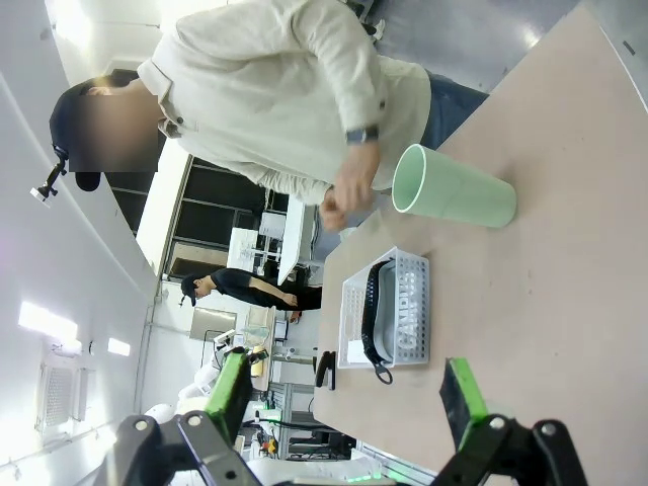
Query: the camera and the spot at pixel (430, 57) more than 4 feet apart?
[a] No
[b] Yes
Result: b
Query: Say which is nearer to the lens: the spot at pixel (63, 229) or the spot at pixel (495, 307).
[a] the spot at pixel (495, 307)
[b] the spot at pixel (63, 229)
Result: a
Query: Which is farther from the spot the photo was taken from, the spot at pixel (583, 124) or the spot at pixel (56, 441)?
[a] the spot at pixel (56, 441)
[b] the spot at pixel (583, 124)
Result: a
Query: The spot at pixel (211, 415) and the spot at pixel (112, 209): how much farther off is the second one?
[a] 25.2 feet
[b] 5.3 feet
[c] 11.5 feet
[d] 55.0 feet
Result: c
